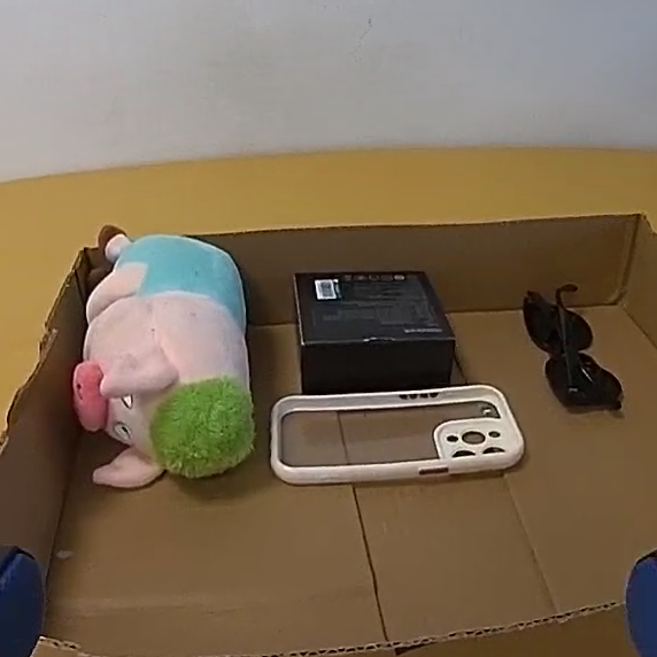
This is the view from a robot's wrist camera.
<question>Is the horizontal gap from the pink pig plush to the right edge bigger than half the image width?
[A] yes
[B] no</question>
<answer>A</answer>
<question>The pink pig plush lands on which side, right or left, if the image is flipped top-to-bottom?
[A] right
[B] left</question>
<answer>B</answer>
